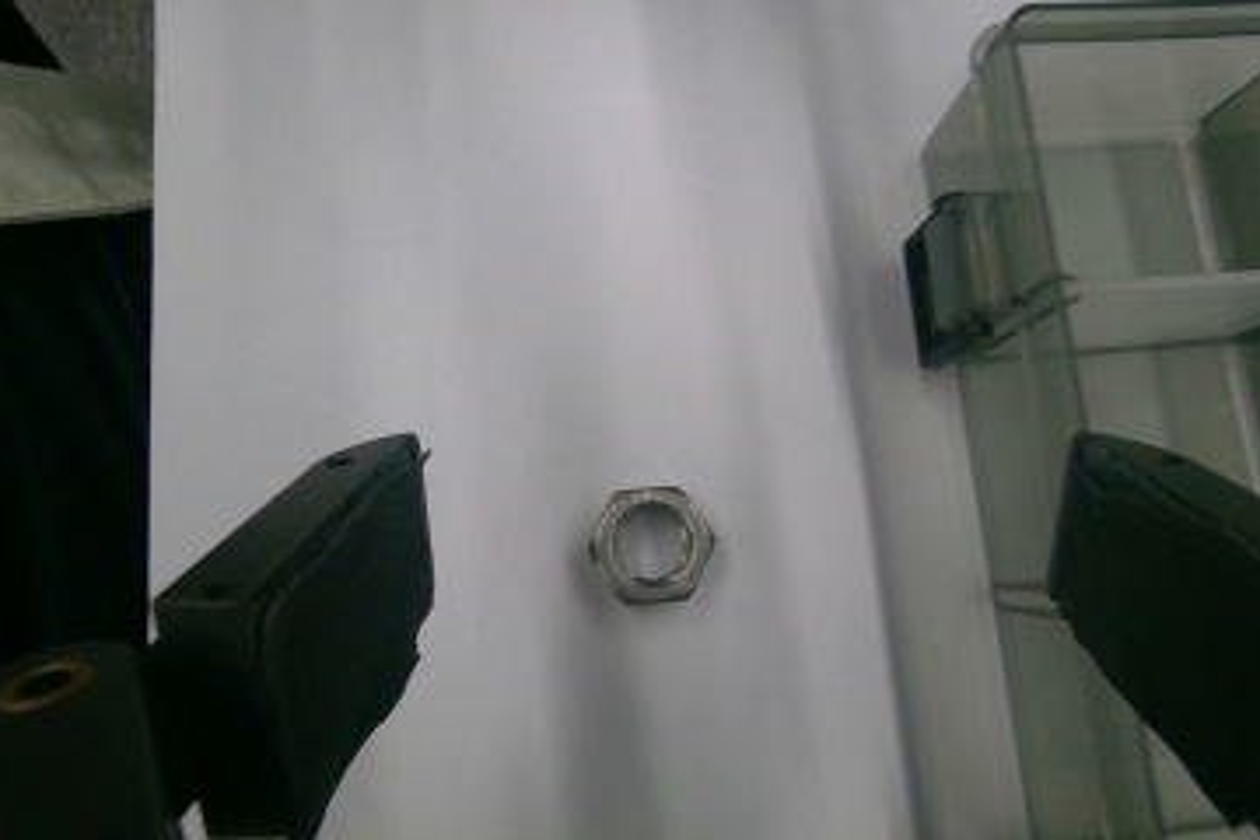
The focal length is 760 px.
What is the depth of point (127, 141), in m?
0.253
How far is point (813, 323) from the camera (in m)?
0.160
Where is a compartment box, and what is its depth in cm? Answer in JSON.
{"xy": [1191, 299], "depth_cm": 12.7}
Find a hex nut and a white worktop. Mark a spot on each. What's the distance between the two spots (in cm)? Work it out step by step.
Hex nut: at (656, 544), depth ~ 15.0 cm
White worktop: at (509, 211), depth ~ 15.9 cm
Gap across the image ~ 7.5 cm
Depth gap = 15.9 - 15.0 = 0.9 cm
Straight-line distance = sqrt(gap across the image**2 + depth gap**2) = sqrt(7.5**2 + 0.9**2) = 7.6 cm
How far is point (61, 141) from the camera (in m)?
0.233
